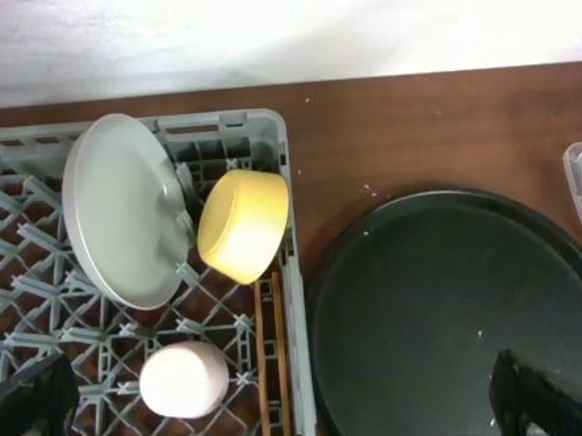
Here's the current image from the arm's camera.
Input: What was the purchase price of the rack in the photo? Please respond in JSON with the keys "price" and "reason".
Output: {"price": null, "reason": "The purchase price cannot be determined from the photo."}
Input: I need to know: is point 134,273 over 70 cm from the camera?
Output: Nope
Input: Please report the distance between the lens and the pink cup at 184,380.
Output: Looking through the camera, the pink cup at 184,380 is about 35.6 cm away.
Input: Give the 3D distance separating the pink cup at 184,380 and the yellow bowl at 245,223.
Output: Straight-line distance, the pink cup at 184,380 to the yellow bowl at 245,223: 14.4 cm.
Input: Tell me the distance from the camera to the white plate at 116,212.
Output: The range from the camera to the white plate at 116,212 is 40.4 cm.
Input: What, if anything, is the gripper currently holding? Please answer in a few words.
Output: Nothing; the gripper is empty.
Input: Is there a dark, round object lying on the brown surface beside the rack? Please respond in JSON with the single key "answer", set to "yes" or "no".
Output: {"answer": "yes"}
